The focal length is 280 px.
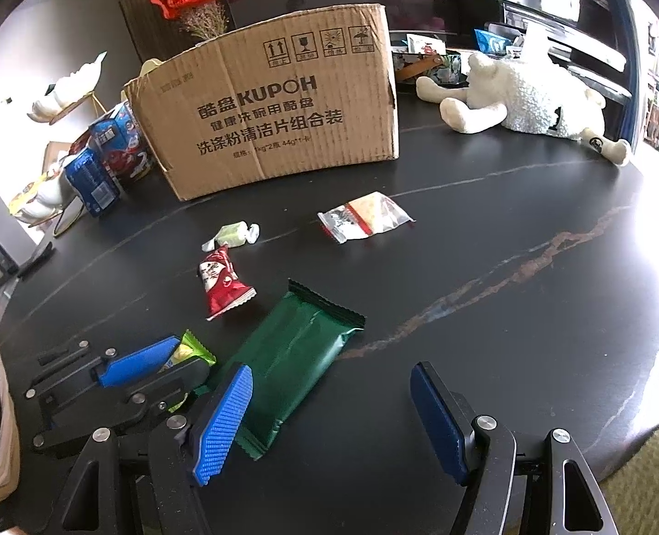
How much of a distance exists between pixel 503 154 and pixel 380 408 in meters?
0.281

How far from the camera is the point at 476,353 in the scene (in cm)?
13.1

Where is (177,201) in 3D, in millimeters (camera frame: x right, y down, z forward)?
(-176, -79, 289)

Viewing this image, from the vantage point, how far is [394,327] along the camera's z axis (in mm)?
150

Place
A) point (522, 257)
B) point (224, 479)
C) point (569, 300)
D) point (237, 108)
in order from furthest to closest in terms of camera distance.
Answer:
point (237, 108) → point (522, 257) → point (569, 300) → point (224, 479)

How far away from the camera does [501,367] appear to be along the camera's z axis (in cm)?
12.3

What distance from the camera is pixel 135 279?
21.7 centimetres

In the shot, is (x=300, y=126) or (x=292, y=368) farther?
(x=300, y=126)

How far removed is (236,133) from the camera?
218 millimetres

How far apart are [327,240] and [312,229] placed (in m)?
0.018

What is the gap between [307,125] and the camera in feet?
0.714

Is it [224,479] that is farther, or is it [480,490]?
[224,479]

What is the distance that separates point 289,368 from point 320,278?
0.064 meters

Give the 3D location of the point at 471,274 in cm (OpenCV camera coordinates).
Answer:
(8.9, 0.3, 16.2)

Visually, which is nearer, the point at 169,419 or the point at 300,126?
the point at 169,419

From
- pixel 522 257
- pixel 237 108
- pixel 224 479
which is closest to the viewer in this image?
pixel 224 479

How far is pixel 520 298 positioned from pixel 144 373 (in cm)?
23.2

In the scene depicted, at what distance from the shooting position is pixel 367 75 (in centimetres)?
18.2

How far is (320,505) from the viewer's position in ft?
0.315

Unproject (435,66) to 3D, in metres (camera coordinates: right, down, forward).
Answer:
(0.174, -0.341, 0.359)

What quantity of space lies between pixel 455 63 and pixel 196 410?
0.560 meters

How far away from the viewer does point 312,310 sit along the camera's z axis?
0.514 feet

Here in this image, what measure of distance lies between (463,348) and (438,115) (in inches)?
12.76
